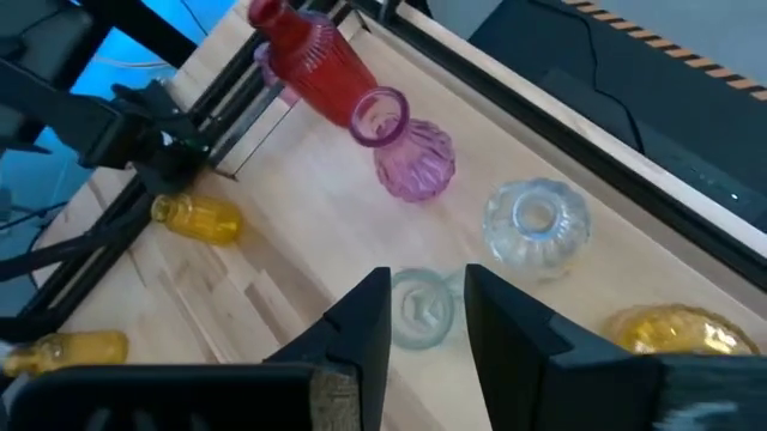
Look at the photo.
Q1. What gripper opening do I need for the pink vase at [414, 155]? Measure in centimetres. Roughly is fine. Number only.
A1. 5

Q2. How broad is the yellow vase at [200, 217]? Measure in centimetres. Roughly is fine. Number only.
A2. 5

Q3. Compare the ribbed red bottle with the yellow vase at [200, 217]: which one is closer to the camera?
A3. ribbed red bottle

